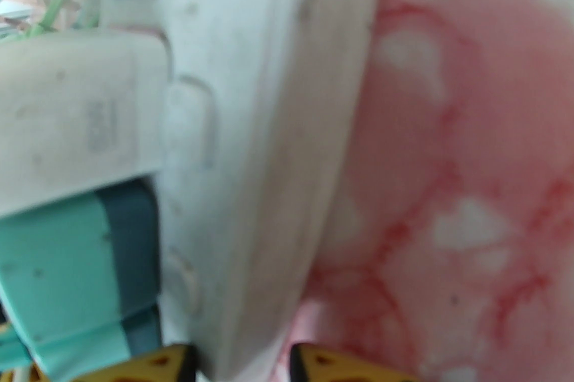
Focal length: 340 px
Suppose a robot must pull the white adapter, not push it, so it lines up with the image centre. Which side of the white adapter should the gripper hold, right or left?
right
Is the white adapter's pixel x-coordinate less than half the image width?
yes
